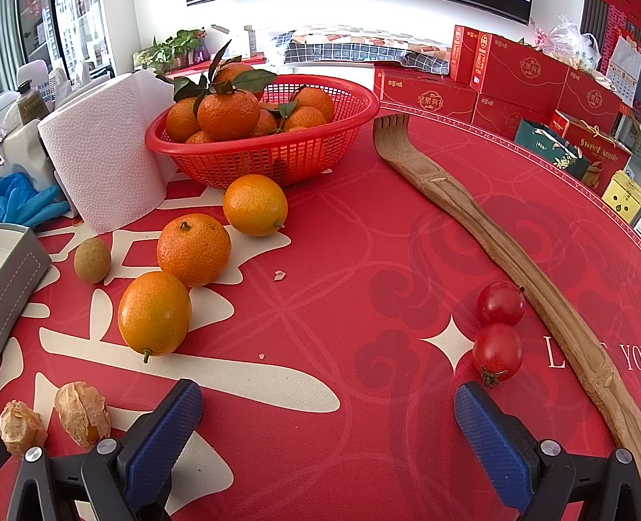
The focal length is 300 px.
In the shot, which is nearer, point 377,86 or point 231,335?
point 231,335

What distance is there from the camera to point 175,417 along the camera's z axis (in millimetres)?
82

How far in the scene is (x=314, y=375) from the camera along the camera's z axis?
11.6 centimetres

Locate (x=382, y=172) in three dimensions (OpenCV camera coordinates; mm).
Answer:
(46, -67, 219)

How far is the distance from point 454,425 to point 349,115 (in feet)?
0.772

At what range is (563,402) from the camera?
0.320 ft

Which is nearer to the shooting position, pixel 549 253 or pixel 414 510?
pixel 414 510

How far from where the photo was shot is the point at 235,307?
0.456ft

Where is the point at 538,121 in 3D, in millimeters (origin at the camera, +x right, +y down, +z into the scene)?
(957, -660, 987)

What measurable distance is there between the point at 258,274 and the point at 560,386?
0.165 m

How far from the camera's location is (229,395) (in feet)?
0.360

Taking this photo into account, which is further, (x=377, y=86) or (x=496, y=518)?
(x=377, y=86)

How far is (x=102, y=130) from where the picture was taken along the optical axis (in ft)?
0.455

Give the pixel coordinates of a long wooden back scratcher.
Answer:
(520, 274)

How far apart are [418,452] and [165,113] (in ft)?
0.864

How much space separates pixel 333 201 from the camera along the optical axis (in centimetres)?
19.3

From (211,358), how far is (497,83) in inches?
53.76

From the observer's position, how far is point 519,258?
148 millimetres
